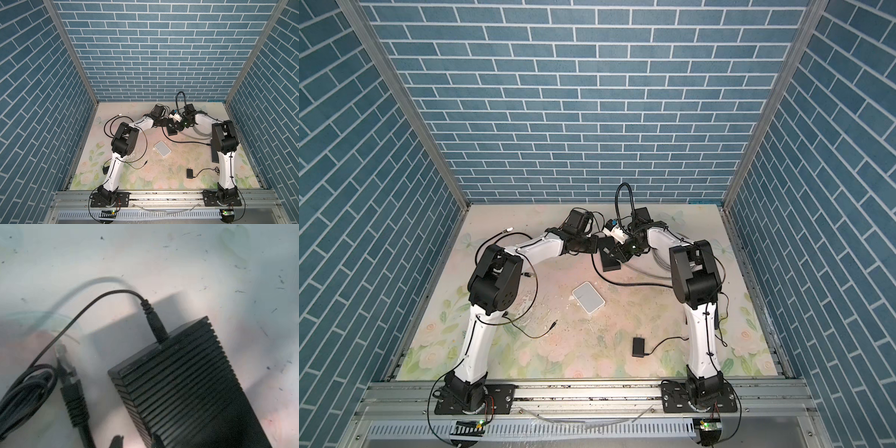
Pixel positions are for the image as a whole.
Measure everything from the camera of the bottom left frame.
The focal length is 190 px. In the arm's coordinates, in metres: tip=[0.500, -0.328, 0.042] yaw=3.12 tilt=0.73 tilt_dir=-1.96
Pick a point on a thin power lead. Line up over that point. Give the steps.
Thin power lead: pixel (154, 327)
Spot straight below the gripper: (119, 429)
Offset right in the image ≈ 0.023 m
Offset up in the image ≈ 0.062 m
Image right, in the arm's axes = (cos(yaw), sin(yaw)) = (cos(3.12), sin(3.12)) = (-1.000, 0.022)
Image up, in the arm's axes = (-sin(yaw), cos(yaw)) = (-0.022, -1.000)
Move = offset right · image right + offset up · image up = 0.023 · (-1.000, 0.022) + 0.062 · (-0.022, -1.000) = (-0.024, -0.061) m
Target = tip + move = (0.500, -0.328) + (-0.024, -0.061) = (0.476, -0.389) m
Length of the move = √((-0.024)² + (-0.061)²) = 0.066 m
Lined up to begin with (within 0.02 m)? 0.066 ≥ 0.02, so no
